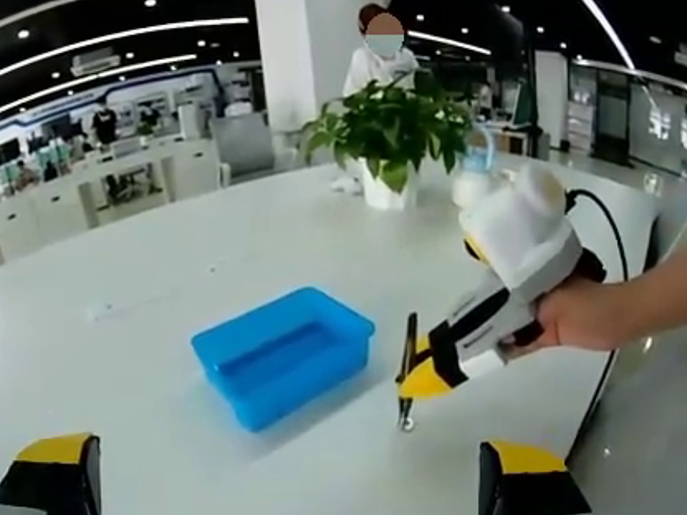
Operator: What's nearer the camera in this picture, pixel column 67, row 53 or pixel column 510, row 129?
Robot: Pixel column 510, row 129.
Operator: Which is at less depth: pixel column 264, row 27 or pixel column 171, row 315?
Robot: Pixel column 171, row 315.
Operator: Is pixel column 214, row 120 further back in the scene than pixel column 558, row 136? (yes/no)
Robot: No.
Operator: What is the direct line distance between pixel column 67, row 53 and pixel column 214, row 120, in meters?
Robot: 3.3m.
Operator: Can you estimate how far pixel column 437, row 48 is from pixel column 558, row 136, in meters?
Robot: 2.6m.
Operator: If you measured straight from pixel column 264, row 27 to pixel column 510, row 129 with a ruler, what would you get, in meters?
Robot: 2.7m.
